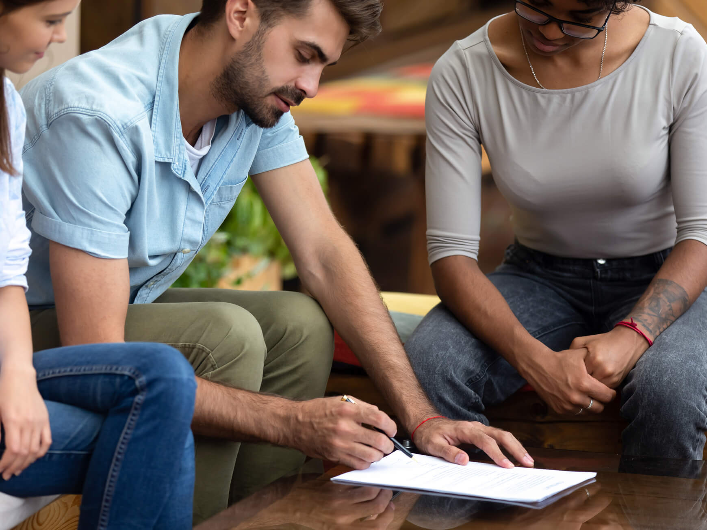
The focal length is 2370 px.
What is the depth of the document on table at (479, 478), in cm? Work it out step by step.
Opposite edges: (331, 479), (594, 473)
Real size ≈ 38.8 cm
Apparent size = √((594 - 331)² + (479 - 473)²) = 263 px
Distance from the camera = focal length × real size / apparent size = 2370 × 38.8 / 263 = 349.6 cm
